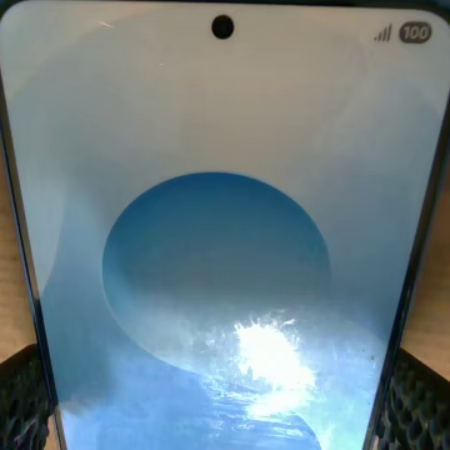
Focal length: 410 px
in-hand camera vertical offset from the gripper axis to the phone located at (225,129) - 5.7 cm up
